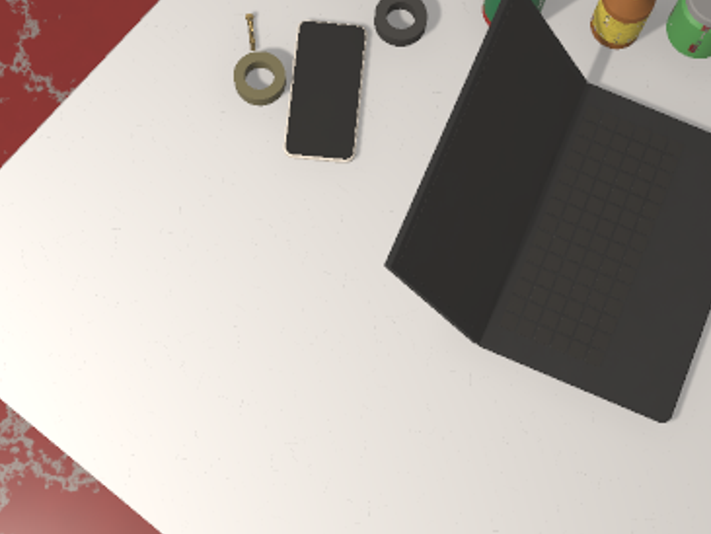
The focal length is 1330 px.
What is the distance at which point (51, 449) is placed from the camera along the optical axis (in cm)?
209.5

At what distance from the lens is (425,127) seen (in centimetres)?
143.0

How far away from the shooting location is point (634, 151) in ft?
4.63

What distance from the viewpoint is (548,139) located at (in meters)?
1.39

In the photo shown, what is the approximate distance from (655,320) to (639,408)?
9.3 cm

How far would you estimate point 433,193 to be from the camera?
124.4 cm

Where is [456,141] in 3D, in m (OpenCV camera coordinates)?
(0.096, -0.119, 1.257)

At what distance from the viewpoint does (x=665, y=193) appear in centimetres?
140.2

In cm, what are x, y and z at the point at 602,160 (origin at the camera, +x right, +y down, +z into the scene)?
(26.4, -11.3, 141.1)

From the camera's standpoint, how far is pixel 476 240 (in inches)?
51.92

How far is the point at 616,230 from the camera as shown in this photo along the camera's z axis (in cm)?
139.2

